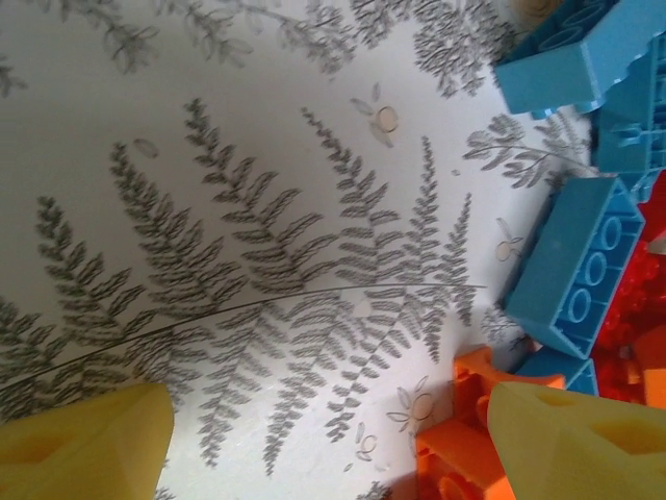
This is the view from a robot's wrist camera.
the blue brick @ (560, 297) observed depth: 142 millimetres
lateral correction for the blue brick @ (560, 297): right
